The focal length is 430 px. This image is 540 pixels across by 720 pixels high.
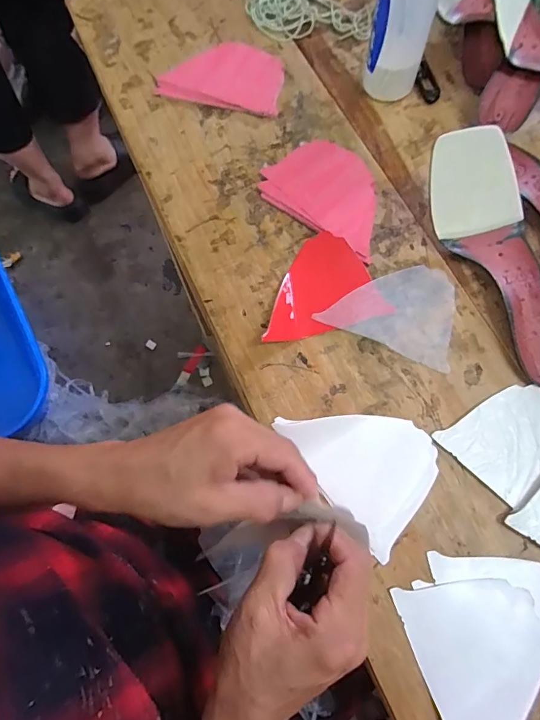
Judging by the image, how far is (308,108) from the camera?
0.52m

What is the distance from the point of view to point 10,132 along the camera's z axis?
1000 millimetres

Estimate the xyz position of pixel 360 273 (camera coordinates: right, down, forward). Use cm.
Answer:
(9.1, -8.4, 43.4)

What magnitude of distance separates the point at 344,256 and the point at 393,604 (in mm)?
318

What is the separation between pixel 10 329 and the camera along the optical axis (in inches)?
45.30

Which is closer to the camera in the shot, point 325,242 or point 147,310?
point 325,242

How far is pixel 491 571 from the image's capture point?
0.34 m

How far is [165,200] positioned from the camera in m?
0.47

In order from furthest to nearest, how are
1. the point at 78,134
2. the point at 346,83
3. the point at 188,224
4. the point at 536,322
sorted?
the point at 78,134 > the point at 346,83 > the point at 188,224 > the point at 536,322

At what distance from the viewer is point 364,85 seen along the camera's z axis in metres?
0.52

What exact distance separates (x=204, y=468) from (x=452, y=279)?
327 mm

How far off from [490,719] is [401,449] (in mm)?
206

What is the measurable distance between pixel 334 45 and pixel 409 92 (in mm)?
118

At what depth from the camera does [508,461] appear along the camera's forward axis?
36.5 cm

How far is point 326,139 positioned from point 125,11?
1.032 feet

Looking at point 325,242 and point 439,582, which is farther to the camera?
point 325,242

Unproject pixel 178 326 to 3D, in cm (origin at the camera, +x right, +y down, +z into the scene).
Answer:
(-24.1, -8.2, 114.6)

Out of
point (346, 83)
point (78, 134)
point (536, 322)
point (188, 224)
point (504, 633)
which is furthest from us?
point (78, 134)

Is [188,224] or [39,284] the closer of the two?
[188,224]

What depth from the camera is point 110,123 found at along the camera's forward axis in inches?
47.55

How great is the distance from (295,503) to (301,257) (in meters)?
0.26

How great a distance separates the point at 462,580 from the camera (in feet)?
1.10

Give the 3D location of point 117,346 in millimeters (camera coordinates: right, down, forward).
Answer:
(-402, -30, 1141)
